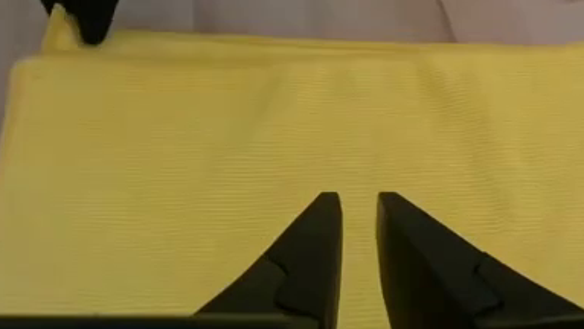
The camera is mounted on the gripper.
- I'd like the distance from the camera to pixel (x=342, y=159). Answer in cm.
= 22.8
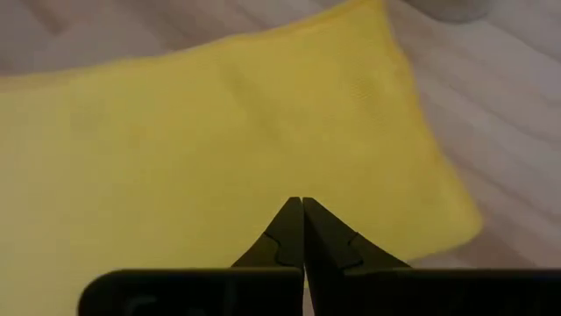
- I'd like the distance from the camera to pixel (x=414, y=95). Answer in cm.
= 17.1
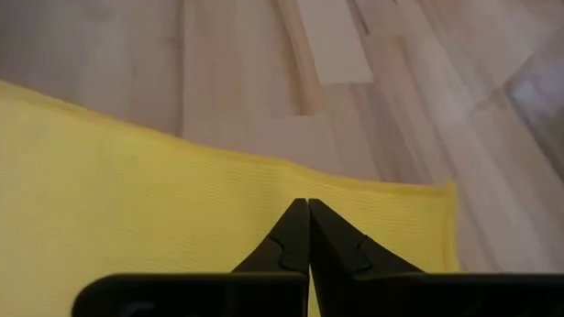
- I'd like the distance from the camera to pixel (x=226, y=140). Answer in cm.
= 17.7
